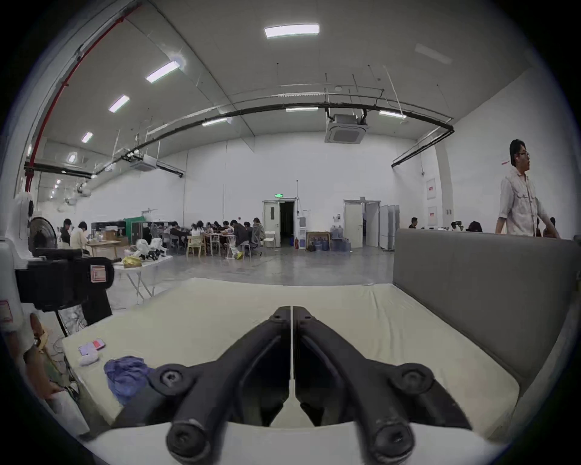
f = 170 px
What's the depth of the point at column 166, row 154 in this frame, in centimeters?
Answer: 761.8
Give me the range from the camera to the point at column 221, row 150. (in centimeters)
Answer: 740.8
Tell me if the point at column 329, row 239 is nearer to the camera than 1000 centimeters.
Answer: Yes.
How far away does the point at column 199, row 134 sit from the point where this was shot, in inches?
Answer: 252.3
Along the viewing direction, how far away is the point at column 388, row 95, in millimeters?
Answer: 3699
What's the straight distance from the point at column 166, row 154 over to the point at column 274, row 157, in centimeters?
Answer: 659.2
